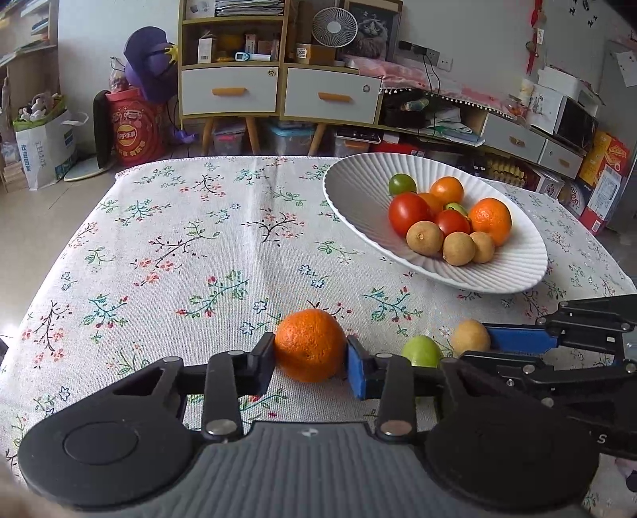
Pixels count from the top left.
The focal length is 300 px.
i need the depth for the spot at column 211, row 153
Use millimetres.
1105 millimetres
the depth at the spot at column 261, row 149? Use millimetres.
1154 millimetres
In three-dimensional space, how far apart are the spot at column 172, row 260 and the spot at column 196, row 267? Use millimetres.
22 millimetres
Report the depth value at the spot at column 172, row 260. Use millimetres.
207 millimetres
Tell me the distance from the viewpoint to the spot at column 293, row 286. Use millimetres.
202 millimetres
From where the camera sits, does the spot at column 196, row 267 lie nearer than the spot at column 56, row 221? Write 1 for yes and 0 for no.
1
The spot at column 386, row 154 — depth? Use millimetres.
299 millimetres
